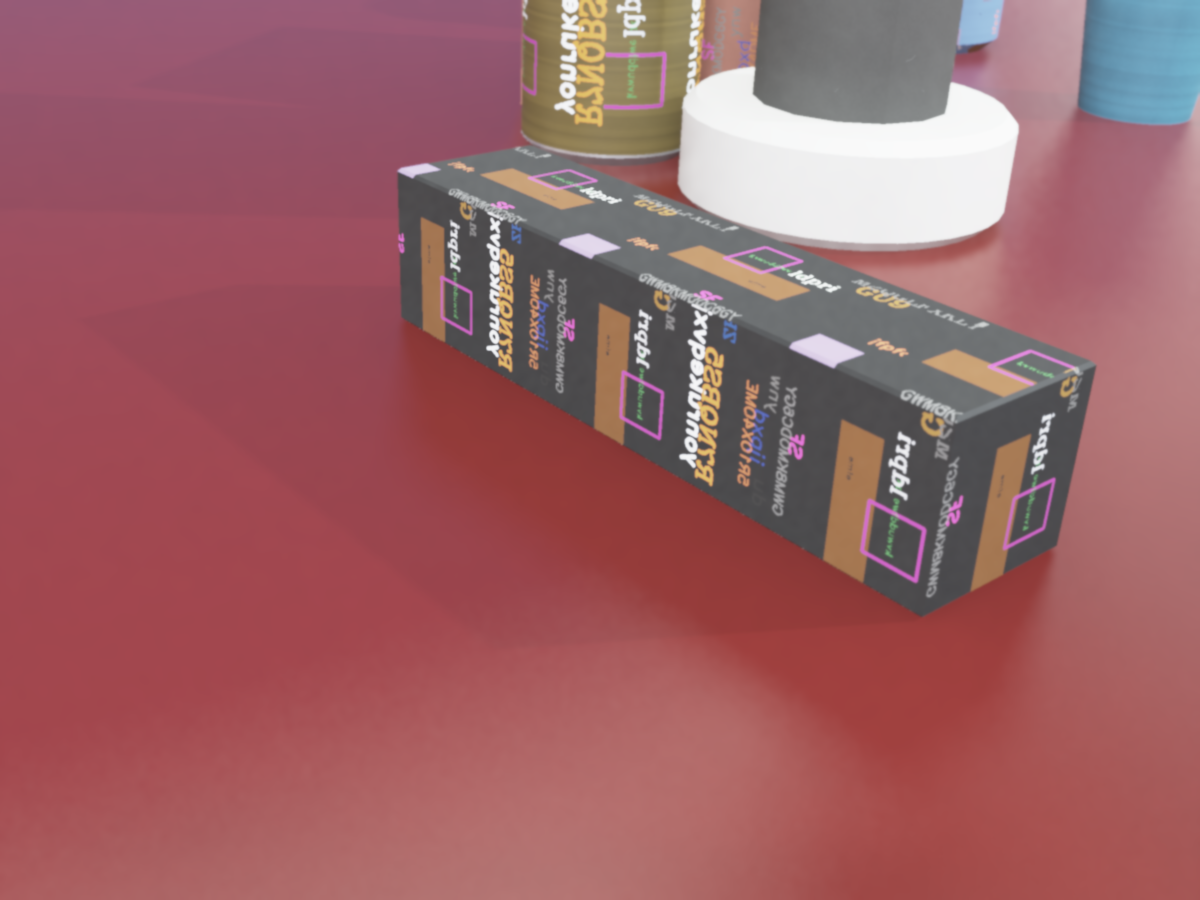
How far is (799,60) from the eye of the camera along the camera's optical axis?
445 millimetres

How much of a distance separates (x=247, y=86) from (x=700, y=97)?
8.97 inches

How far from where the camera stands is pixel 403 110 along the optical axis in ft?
1.888

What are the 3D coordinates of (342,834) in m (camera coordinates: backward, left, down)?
(-0.207, 0.038, 0.056)

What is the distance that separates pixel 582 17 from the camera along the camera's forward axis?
49.1 centimetres

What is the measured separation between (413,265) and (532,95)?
0.172 meters

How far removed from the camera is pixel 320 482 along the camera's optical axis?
0.983ft

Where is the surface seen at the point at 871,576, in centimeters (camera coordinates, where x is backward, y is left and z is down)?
(-27.0, -5.2, 2.4)

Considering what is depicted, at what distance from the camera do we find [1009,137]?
452 millimetres

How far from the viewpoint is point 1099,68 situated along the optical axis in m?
0.606

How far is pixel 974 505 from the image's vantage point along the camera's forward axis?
0.259m

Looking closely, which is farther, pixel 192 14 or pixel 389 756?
pixel 192 14

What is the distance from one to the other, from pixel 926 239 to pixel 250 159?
23.8 centimetres

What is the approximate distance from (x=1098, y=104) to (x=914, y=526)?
421 mm

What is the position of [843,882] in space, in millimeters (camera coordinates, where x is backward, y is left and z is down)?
(-203, -35, 62)

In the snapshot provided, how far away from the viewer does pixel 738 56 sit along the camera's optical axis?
55.6 centimetres

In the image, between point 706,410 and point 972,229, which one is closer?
point 706,410

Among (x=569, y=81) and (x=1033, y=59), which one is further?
(x=1033, y=59)

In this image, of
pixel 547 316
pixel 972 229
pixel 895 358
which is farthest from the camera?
pixel 972 229

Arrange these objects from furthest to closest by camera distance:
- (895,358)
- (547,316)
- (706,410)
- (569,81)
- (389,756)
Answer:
(569,81), (547,316), (706,410), (895,358), (389,756)

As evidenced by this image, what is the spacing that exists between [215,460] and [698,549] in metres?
0.107

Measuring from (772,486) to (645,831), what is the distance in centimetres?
9.3

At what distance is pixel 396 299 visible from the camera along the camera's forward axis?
393 mm
